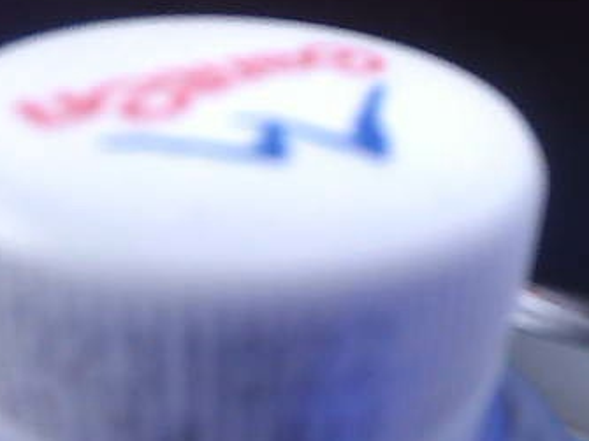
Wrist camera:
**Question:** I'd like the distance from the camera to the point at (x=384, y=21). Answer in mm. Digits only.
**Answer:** 220

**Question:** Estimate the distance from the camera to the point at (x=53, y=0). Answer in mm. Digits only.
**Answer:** 291

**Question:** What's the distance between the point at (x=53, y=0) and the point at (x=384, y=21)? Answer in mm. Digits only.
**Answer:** 133

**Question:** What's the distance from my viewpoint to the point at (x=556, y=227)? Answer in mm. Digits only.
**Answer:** 214

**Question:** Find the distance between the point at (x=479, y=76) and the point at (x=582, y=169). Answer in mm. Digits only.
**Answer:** 36

